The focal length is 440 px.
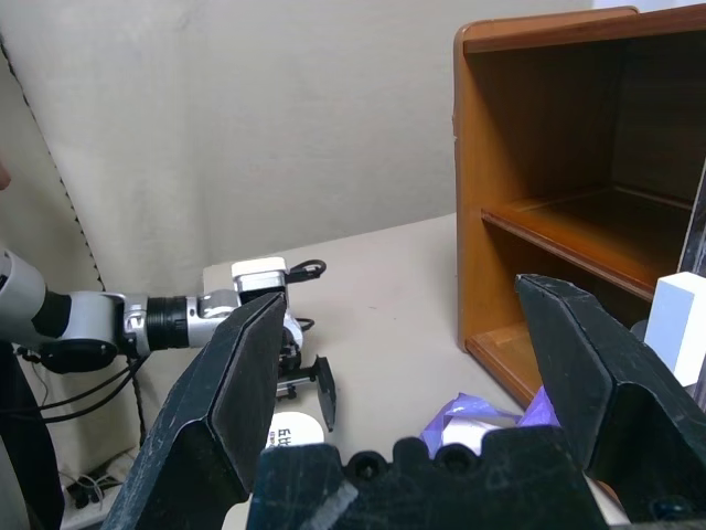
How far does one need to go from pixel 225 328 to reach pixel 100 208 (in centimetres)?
70.1

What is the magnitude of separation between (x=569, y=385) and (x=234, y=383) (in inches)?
2.33

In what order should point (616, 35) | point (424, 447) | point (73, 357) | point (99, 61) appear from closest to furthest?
1. point (424, 447)
2. point (616, 35)
3. point (73, 357)
4. point (99, 61)

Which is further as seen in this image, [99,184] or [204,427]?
[99,184]

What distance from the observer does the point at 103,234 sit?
69.3 cm

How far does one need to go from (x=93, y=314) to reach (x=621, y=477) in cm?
36.1

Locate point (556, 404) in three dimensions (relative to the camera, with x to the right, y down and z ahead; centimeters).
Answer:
(4.1, 2.7, 8.4)

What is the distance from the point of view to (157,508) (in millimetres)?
54

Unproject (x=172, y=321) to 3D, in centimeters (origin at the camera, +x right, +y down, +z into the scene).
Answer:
(-14.5, 4.6, 35.8)

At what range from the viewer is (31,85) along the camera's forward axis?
0.575m

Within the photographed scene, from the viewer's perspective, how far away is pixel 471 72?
0.989 feet

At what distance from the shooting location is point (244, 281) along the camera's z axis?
0.386 meters

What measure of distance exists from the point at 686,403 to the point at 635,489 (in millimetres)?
17

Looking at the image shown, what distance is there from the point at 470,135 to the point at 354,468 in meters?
0.303

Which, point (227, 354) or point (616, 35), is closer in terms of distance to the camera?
point (227, 354)

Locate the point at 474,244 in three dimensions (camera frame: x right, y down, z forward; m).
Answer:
(0.105, -0.018, 0.358)

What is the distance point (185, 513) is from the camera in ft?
0.205

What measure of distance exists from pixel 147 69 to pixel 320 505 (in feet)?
2.300

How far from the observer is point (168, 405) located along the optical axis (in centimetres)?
6.8

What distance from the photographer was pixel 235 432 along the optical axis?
7.1 cm

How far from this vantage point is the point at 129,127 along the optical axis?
64.0 cm

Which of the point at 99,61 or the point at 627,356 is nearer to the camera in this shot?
the point at 627,356

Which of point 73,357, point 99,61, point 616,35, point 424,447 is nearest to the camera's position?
point 424,447
